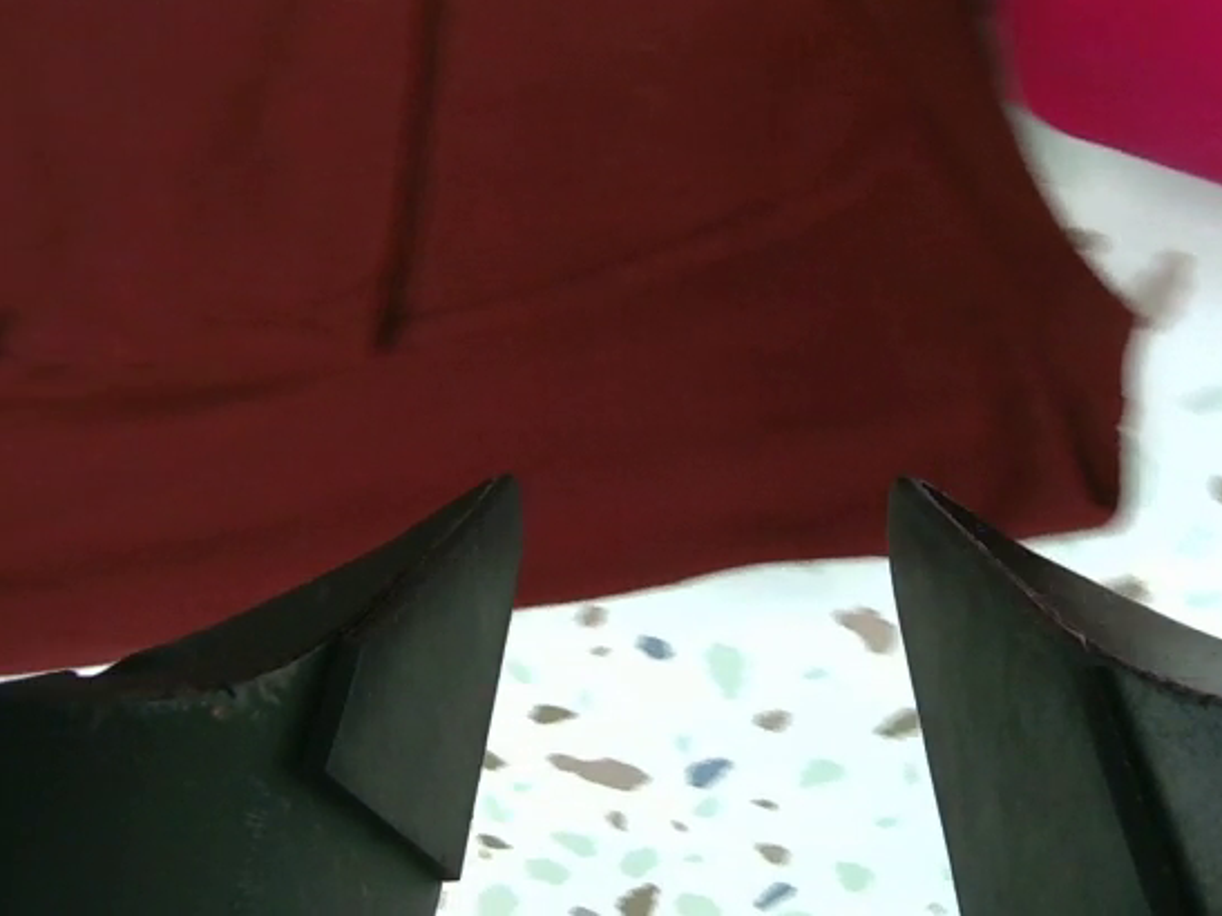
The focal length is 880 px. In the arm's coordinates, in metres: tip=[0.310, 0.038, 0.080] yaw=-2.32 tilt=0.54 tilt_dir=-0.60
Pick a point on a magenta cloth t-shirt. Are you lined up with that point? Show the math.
Magenta cloth t-shirt: pixel (1207, 1)
Spot straight below the gripper: (729, 371)
Offset right in the picture ≈ 0.067 m
Offset up in the picture ≈ 0.078 m
Picture right, in the arm's axes = (cos(yaw), sin(yaw)) = (cos(-2.32), sin(-2.32)) = (-0.681, -0.732)
Picture up, in the arm's axes = (-sin(yaw), cos(yaw)) = (0.732, -0.681)
Move = offset right × picture right + offset up × picture up = 0.067 × (-0.681, -0.732) + 0.078 × (0.732, -0.681) = (0.011, -0.102) m
Goal = tip + move = (0.310, 0.038) + (0.011, -0.102) = (0.321, -0.064) m
Distance to move = √(0.011² + (-0.102)²) = 0.103 m
Lined up (within 0.02 m)? 0.103 ≥ 0.02, so no
